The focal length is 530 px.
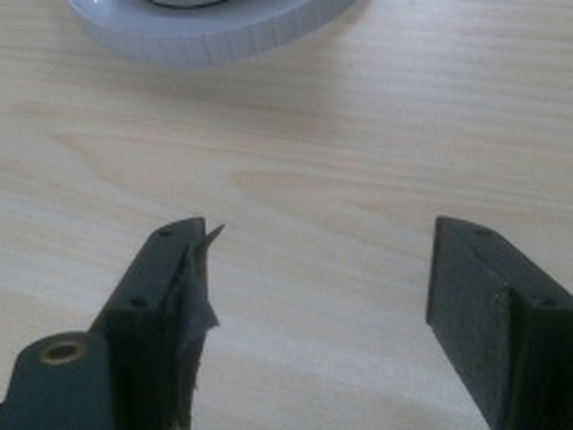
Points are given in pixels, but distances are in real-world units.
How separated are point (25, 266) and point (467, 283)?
161 millimetres

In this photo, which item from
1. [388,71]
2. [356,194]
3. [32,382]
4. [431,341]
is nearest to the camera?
[32,382]

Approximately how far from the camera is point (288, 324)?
164 millimetres

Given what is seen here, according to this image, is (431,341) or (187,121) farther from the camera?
(187,121)

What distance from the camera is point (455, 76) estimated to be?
0.691ft

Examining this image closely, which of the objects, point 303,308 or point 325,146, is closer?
point 303,308

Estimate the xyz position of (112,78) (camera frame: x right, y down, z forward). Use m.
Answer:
(-0.080, -0.063, 0.239)

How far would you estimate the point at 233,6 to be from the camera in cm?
23.1

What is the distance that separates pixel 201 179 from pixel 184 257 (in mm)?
114

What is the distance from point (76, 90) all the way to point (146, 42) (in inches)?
1.55

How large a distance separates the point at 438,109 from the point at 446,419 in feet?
0.372

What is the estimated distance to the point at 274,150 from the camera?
20.3cm

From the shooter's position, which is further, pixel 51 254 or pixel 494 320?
pixel 51 254

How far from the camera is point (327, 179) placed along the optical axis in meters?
0.192

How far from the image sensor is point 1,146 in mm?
225

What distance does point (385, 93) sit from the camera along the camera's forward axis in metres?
0.211

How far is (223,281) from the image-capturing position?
0.575ft

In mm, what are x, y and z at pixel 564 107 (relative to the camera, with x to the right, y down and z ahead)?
(102, -39, 195)

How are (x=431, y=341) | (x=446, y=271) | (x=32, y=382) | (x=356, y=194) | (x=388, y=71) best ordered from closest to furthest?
(x=32, y=382) < (x=446, y=271) < (x=431, y=341) < (x=356, y=194) < (x=388, y=71)

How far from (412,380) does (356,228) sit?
5.3cm

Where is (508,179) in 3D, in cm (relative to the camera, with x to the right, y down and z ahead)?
(7.6, -1.2, 18.1)

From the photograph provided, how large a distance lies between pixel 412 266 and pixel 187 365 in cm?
10.3

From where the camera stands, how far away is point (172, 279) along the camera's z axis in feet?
0.267
